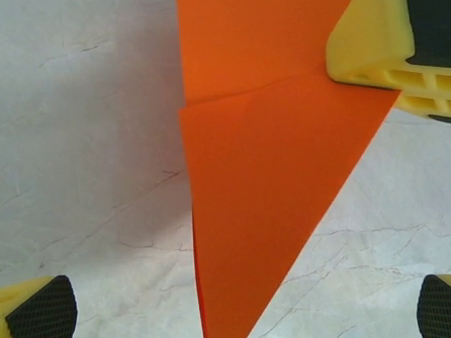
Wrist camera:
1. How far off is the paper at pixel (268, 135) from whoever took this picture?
Around 5 inches.
